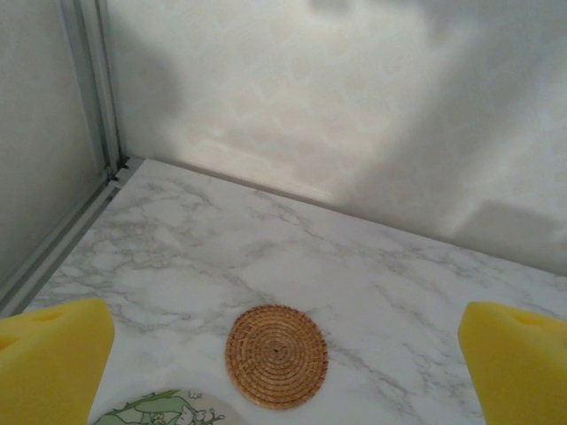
What depth does the camera see the wicker coaster at x=276, y=347 at? In inches, please.
Close to 14.2 in.

Does the wicker coaster at x=276, y=347 have a width larger than 2.8 in? Yes or no?
yes

Tell me the distance from the camera to the floral coaster at x=174, y=406. In inches, please.
12.1 in.

